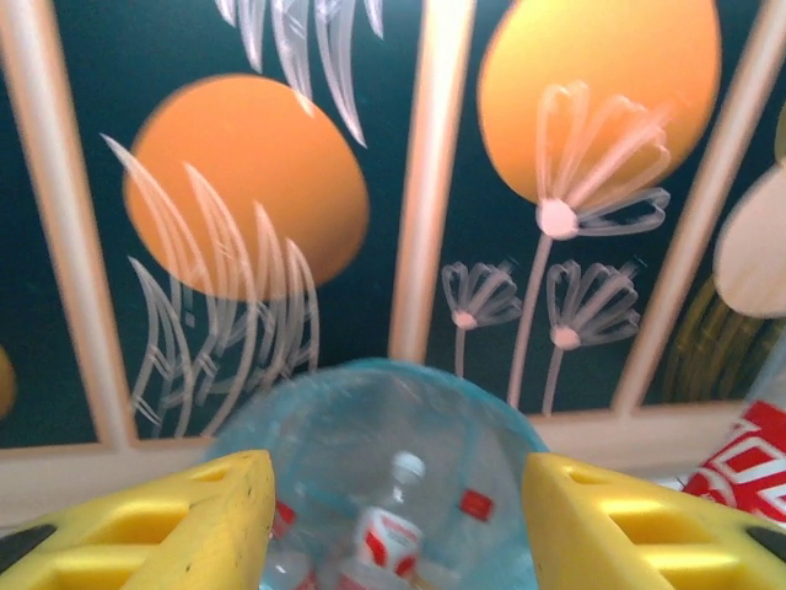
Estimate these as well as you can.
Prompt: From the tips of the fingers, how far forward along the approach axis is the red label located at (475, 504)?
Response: In the gripper's forward direction, the gap from the tips to the red label located at (475, 504) measures 9.4 inches.

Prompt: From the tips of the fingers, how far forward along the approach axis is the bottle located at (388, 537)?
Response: In the gripper's forward direction, the gap from the tips to the bottle located at (388, 537) measures 8.6 inches.

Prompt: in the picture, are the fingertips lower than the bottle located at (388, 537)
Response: No.

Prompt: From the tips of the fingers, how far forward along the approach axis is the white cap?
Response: In the gripper's forward direction, the gap from the tips to the white cap measures 12.1 inches.

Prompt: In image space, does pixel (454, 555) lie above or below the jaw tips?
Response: Pixel (454, 555) appears below the jaw tips in the picture.

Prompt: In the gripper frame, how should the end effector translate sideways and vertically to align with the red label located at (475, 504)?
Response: Aligning the claw with the red label located at (475, 504) in the gripper's frame takes 2.9 inches right and 11.3 inches down.

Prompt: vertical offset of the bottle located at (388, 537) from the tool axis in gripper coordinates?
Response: The gripper's vertical error to the bottle located at (388, 537), expressed in its own frame, is 12.0 inches down.

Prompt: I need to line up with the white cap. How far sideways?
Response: The left-right offset of the white cap with respect to the end effector is 0.5 inches right.

